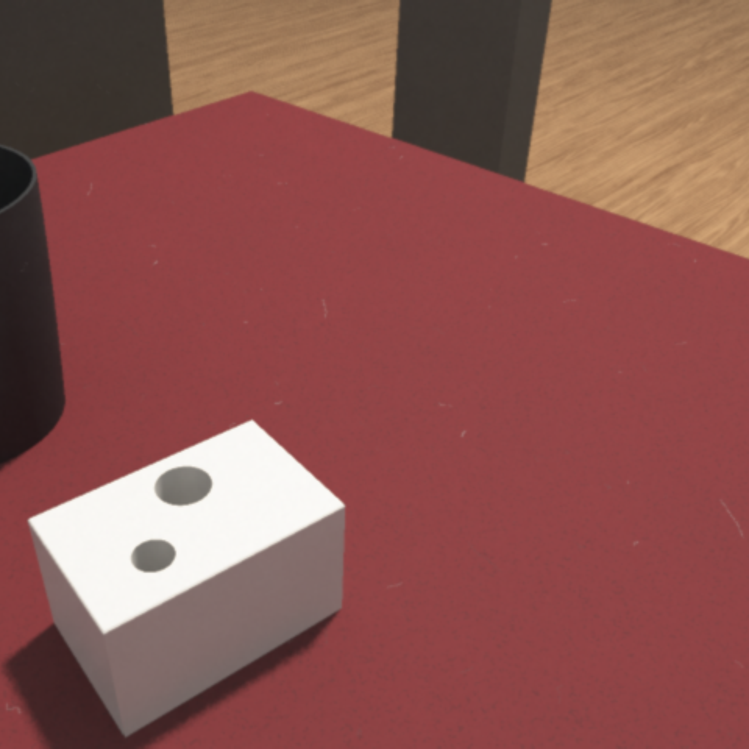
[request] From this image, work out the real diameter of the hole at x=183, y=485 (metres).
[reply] 0.018
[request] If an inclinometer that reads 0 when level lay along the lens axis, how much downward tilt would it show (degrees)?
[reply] 36
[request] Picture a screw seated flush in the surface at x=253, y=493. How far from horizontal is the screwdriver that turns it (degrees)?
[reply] 90
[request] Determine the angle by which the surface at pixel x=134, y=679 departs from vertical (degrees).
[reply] 0
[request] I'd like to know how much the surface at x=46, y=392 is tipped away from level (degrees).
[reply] 86
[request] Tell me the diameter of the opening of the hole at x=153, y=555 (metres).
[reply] 0.013
